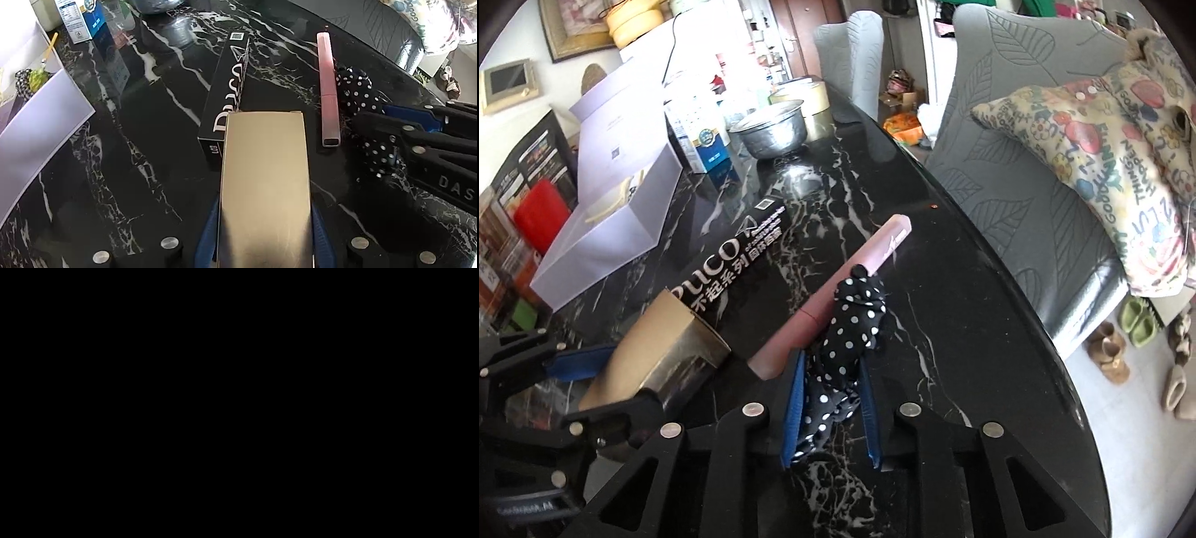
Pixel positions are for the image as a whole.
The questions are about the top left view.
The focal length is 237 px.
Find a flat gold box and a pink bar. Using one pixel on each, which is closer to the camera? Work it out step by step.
Flat gold box: at (266, 203), depth ≈ 10.8 cm
Pink bar: at (328, 91), depth ≈ 18.4 cm
Depths: 10.8 < 18.4
Answer: flat gold box
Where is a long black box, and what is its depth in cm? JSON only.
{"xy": [228, 83], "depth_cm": 16.5}
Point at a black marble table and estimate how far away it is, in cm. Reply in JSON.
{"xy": [127, 145], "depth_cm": 16.3}
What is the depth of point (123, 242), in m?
0.125
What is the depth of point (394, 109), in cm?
16.2
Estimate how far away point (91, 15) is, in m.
0.226
